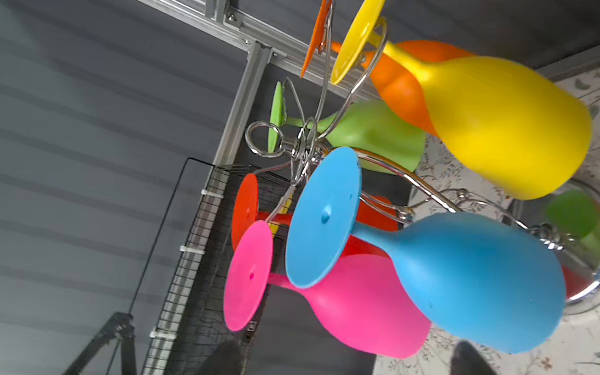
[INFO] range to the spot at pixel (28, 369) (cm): 57
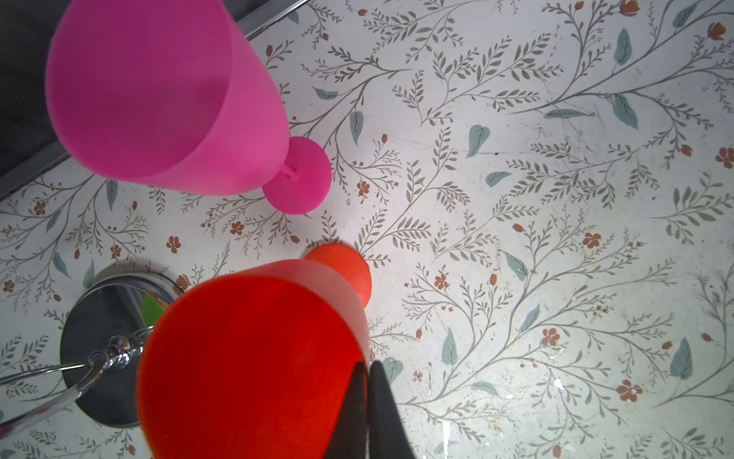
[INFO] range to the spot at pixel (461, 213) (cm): 25
